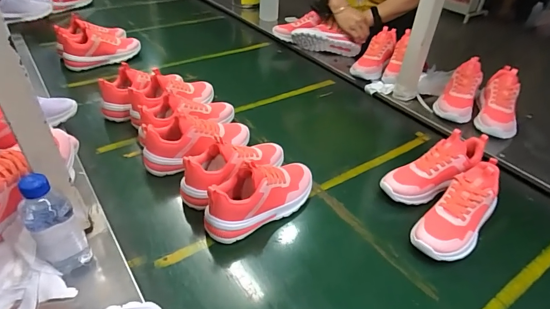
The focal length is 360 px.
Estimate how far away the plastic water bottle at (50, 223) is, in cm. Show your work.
Opposite edges: (29, 172), (73, 269)
Real size across the line of sight ≈ 15.0 cm
Size in pixels = √((73 - 29)² + (269 - 172)²) = 107 px
Depth = focal length · real size / size in pixels = 360 · 15.0 / 107 = 50.5 cm
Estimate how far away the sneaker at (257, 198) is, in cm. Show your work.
Opposite edges: (203, 222), (309, 169)
Real size across the line of sight ≈ 21.6 cm
Size in pixels = √((309 - 203)² + (222 - 169)²) = 119 px
Depth = focal length · real size / size in pixels = 360 · 21.6 / 119 = 65.3 cm
